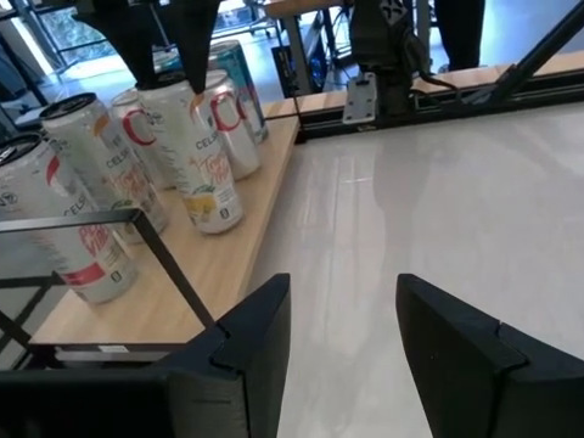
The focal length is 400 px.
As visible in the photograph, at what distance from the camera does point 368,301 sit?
366 millimetres

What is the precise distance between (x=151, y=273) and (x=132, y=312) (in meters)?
0.048

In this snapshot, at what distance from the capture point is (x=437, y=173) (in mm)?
487

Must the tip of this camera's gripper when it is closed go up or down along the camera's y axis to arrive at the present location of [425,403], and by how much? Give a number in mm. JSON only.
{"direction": "down", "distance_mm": 21}

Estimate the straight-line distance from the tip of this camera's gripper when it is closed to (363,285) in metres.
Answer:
0.282

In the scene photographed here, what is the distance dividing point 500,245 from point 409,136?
0.251m

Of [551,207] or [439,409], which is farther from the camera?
[551,207]

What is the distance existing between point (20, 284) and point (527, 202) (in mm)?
2300

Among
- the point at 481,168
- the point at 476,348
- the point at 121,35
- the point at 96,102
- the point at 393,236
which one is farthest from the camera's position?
the point at 481,168

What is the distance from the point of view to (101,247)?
0.357 metres

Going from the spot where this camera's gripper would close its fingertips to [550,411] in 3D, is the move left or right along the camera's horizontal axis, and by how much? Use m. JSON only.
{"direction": "right", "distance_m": 0.018}

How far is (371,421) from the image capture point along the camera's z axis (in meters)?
0.280

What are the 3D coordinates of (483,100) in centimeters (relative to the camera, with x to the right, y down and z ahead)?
(27.3, -16.9, 55.1)

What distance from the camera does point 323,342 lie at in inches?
13.54

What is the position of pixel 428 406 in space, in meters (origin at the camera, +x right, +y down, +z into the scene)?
(0.030, 0.041, 0.083)

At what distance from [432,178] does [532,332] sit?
0.762ft

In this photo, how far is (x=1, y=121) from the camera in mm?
3063

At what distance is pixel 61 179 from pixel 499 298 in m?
0.378

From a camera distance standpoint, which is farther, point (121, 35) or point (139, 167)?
point (139, 167)

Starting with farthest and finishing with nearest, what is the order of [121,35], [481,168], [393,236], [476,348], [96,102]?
[481,168], [393,236], [96,102], [121,35], [476,348]

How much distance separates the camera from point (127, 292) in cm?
38.6

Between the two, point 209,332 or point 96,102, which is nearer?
point 209,332

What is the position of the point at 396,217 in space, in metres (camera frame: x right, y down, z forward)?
(0.119, -0.002, 0.445)

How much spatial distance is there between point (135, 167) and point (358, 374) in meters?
0.291

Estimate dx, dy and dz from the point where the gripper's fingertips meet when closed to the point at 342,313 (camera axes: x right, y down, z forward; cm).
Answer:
(3.3, 6.7, 25.3)

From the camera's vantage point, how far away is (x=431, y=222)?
0.424 meters

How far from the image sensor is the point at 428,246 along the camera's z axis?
39.7 centimetres
